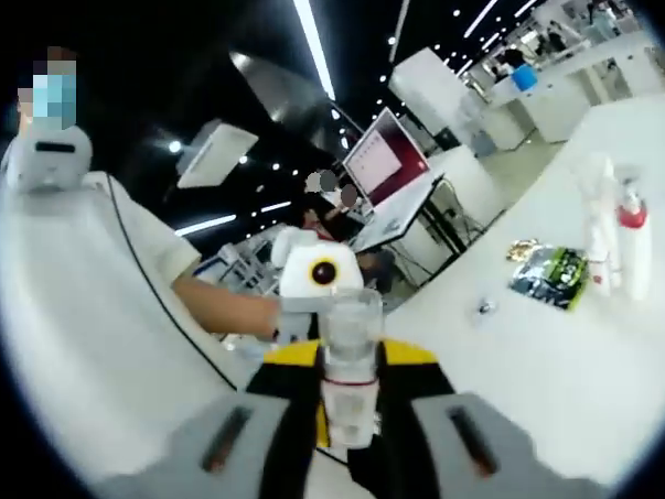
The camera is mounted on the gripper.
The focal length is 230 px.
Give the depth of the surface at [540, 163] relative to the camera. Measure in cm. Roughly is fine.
171 centimetres from the camera.
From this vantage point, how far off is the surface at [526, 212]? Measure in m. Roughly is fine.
I'd estimate 0.42 metres.
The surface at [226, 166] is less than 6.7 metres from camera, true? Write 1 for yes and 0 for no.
1
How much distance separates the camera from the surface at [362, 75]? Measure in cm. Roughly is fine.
That's 351 centimetres.
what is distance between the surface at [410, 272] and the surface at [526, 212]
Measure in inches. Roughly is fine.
Estimated: 66 inches.
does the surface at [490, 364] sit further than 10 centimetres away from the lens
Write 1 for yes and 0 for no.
1
